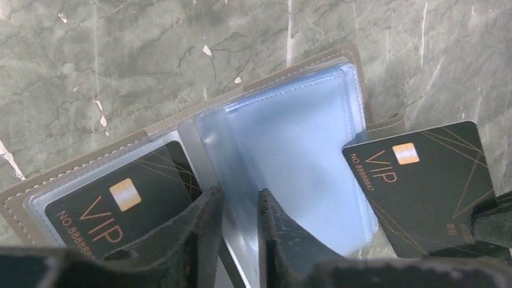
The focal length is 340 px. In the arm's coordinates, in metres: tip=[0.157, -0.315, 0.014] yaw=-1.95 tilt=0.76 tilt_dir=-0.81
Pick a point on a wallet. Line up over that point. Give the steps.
Wallet: at (258, 140)
Going straight down, the gripper lands at: (237, 194)
Gap right in the image ≈ 0.009 m
Gap up in the image ≈ 0.024 m
Image right, in the arm's axes = (cos(yaw), sin(yaw)) = (cos(-1.95), sin(-1.95)) = (-0.370, -0.929)
Image up, in the arm's axes = (-sin(yaw), cos(yaw)) = (0.929, -0.370)
Move = gap right * image right + gap up * image up = 0.009 * (-0.370, -0.929) + 0.024 * (0.929, -0.370) = (0.019, -0.017) m
Goal = tip + move = (0.157, -0.315) + (0.019, -0.017) = (0.176, -0.332) m
Length of the move = sqrt(0.019^2 + (-0.017)^2) = 0.025 m
Lined up already (within 0.02 m)? 0.025 >= 0.02, so no
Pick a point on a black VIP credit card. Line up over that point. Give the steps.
Black VIP credit card: at (108, 213)
Going straight down, the gripper lands at: (237, 194)
Gap right in the image ≈ -0.053 m
Gap up in the image ≈ -0.001 m
Image right, in the arm's axes = (cos(yaw), sin(yaw)) = (cos(-1.95), sin(-1.95)) = (-0.370, -0.929)
Image up, in the arm's axes = (-sin(yaw), cos(yaw)) = (0.929, -0.370)
Move = gap right * image right + gap up * image up = -0.053 * (-0.370, -0.929) + (-0.001) * (0.929, -0.370) = (0.019, 0.050) m
Goal = tip + move = (0.157, -0.315) + (0.019, 0.050) = (0.176, -0.265) m
Length of the move = sqrt(0.019^2 + 0.050^2) = 0.053 m
Lined up already (within 0.02 m)? 0.053 >= 0.02, so no
